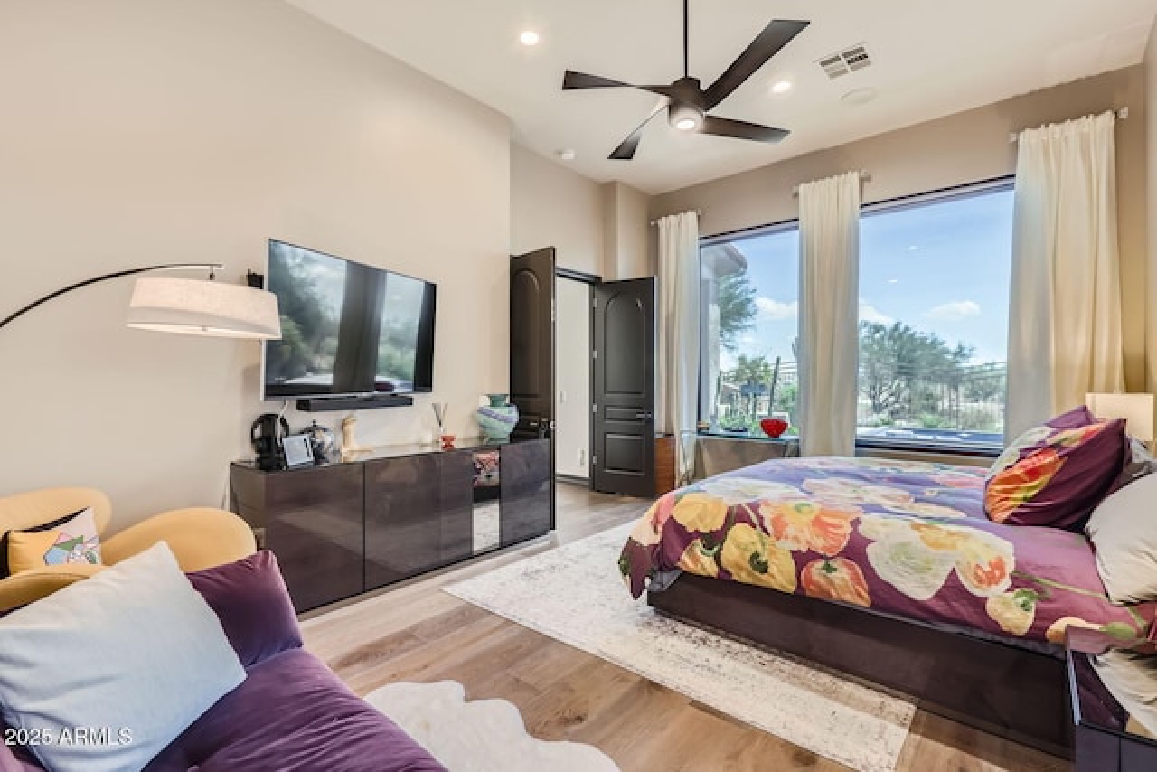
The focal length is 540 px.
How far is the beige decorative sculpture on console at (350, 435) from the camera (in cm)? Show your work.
Endpoints: (350, 413), (350, 462)
Physical size ~ 30.4 cm
Apparent size = 462 - 413 = 49 px
Depth = focal length * physical size / apparent size = 540 * 30.4 / 49 = 335.0 cm
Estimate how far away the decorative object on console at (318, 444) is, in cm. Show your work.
Endpoints: (311, 421), (331, 461)
Physical size ~ 24.7 cm
Apparent size = sqrt((331 - 311)**2 + (461 - 421)**2) = 45 px
Depth = focal length * physical size / apparent size = 540 * 24.7 / 45 = 296.4 cm
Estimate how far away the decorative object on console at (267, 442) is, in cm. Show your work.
Endpoints: (269, 412), (269, 471)
Physical size ~ 31.6 cm
Apparent size = 471 - 412 = 59 px
Depth = focal length * physical size / apparent size = 540 * 31.6 / 59 = 289.2 cm
